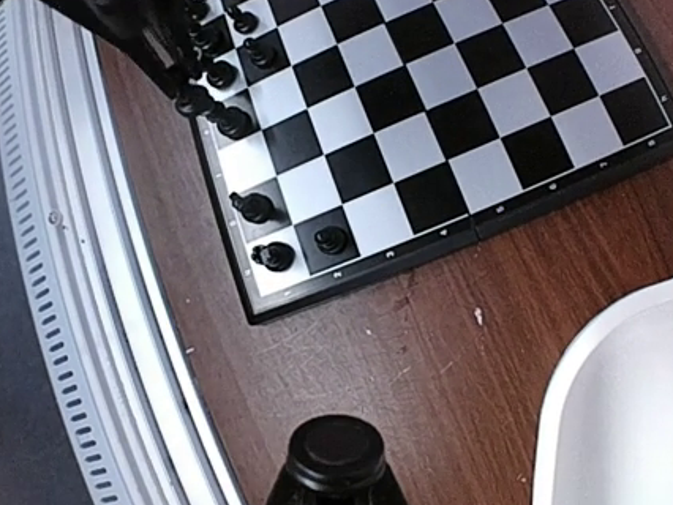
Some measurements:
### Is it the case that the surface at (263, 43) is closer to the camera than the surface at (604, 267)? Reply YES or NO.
NO

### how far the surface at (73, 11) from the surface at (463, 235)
21.6 centimetres

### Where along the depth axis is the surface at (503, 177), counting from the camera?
27.8 centimetres

